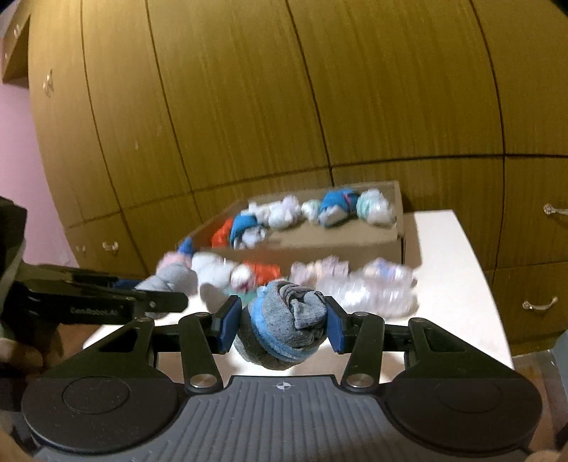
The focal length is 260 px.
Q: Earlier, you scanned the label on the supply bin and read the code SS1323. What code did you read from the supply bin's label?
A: SS1323
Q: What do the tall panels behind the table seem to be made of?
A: Wood or wood veneer
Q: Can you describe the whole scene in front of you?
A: A white-topped table holds a shallow tan box and many crumpled-looking lumps in white, blue, grey and orange-red. Tall wood-toned panels stand behind it, and part of a pink wall shows at the left. In the foreground, black equipment surrounds a crumpled blue and grey ball, with more black equipment at the left edge.
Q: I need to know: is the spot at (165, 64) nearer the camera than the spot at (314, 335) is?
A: no
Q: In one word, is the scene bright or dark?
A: Bright
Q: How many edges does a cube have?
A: A cube has 12 edges.
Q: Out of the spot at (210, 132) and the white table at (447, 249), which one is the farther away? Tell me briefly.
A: It would be the spot at (210, 132).
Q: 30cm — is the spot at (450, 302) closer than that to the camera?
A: yes
